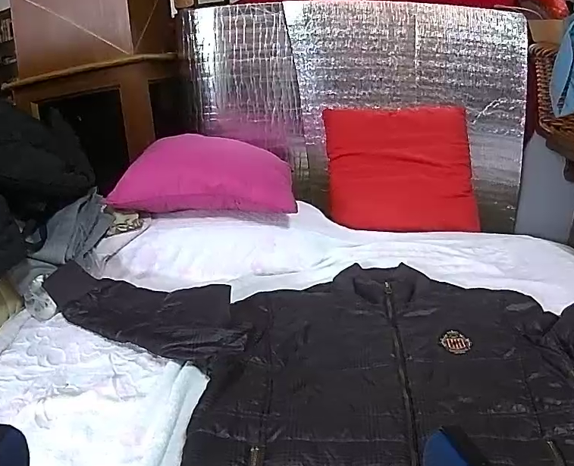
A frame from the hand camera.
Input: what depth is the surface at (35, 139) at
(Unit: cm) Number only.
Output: 87.8
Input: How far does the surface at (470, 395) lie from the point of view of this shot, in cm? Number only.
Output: 52.3
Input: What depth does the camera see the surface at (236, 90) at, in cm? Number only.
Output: 135.8
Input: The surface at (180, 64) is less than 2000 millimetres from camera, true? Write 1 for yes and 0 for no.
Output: 1
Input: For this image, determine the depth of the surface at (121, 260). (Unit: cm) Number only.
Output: 96.7
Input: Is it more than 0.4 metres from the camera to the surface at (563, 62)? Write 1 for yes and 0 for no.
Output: 1
